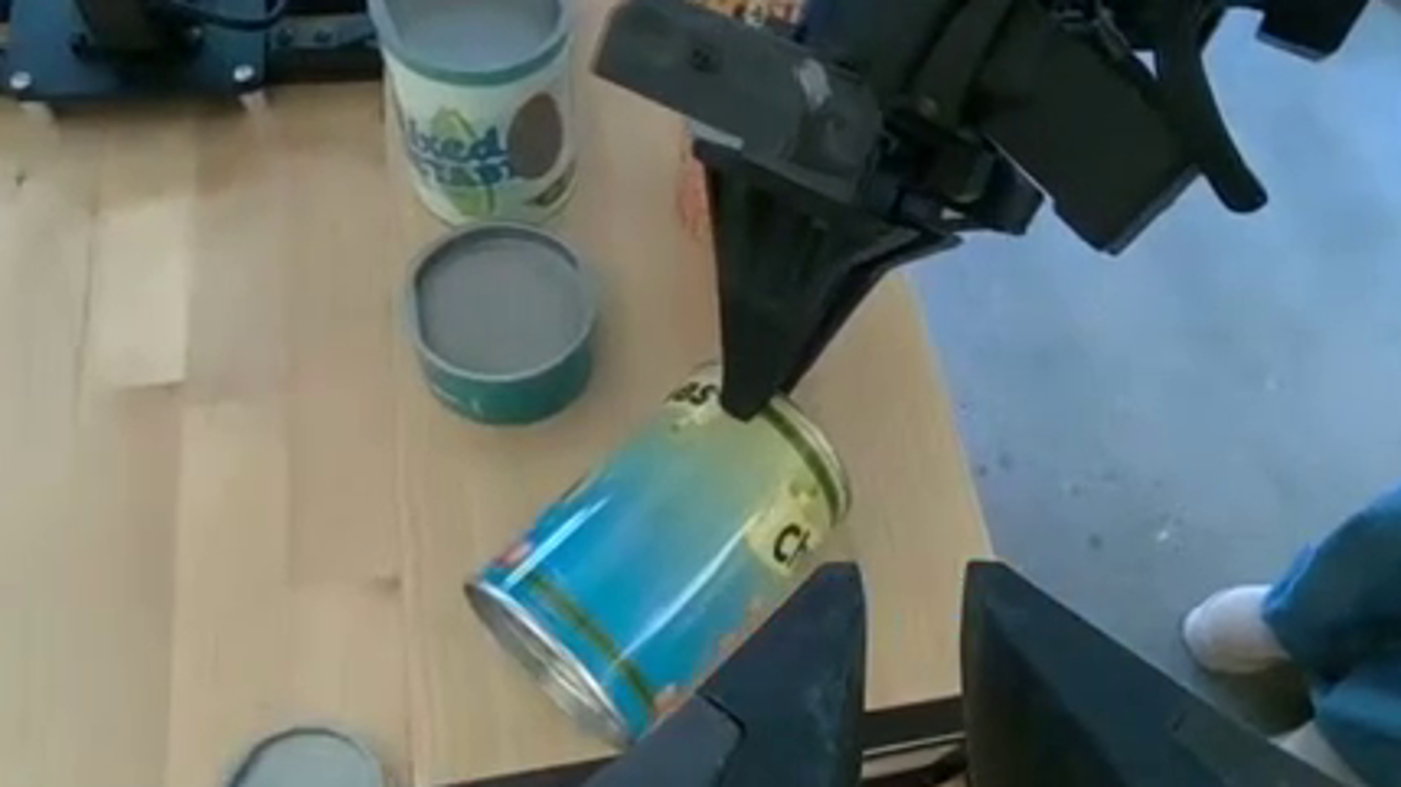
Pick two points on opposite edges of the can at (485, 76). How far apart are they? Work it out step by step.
Real span ≈ 5.6 cm
Edge pixels: (393, 81), (566, 73)
Apparent span = sqrt((566 - 393)^2 + (81 - 73)^2) = 173 px
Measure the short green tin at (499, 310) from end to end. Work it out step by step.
Real span ≈ 6.9 cm
Edge pixels: (499, 226), (499, 422)
Apparent span = 422 - 226 = 196 px
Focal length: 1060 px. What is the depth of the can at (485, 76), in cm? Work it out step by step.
Distance from the camera = focal length * real span / apparent span = 1060 * 5.6 / 173 = 34.3 cm
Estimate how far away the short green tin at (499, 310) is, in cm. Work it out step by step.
Distance from the camera = focal length * real span / apparent span = 1060 * 6.9 / 196 = 37.3 cm
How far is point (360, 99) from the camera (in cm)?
61.4
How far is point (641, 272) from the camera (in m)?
0.408
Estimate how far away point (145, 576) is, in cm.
46.5
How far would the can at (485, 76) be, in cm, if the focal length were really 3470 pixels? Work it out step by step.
Distance from the camera = focal length * real span / apparent span = 3470 * 5.6 / 173 = 112.3 cm
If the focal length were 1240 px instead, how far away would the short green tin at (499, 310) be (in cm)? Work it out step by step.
Distance from the camera = focal length * real span / apparent span = 1240 * 6.9 / 196 = 43.7 cm
